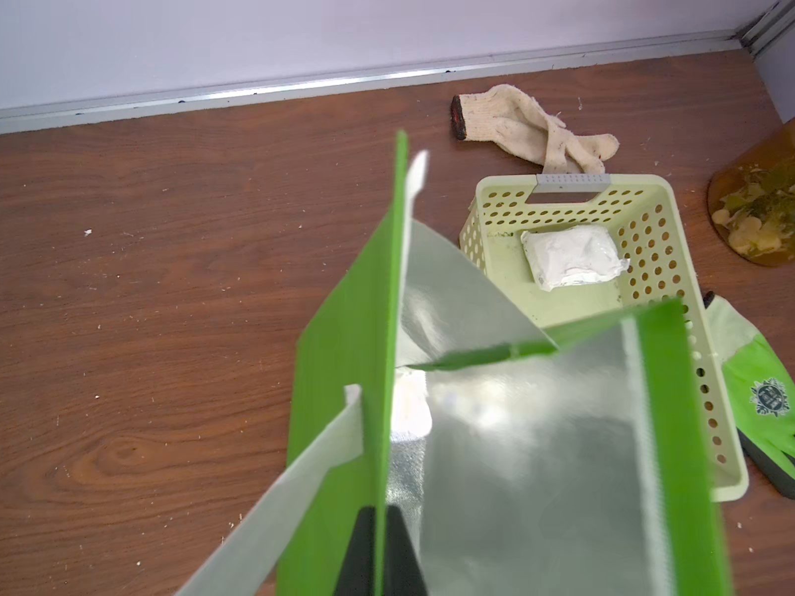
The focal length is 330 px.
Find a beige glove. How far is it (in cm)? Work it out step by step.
Location: (526, 128)
Edge pixels: (452, 100), (608, 159)
Size in pixels = √((608 - 452)² + (159 - 100)²) = 167 px
Real size ≈ 21.5 cm
Depth = focal length × real size / size in pixels = 330 × 21.5 / 167 = 42.5 cm
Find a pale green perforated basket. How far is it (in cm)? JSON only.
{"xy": [656, 226], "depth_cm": 35.4}
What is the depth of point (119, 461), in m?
0.332
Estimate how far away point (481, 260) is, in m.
0.339
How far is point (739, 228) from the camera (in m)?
0.421
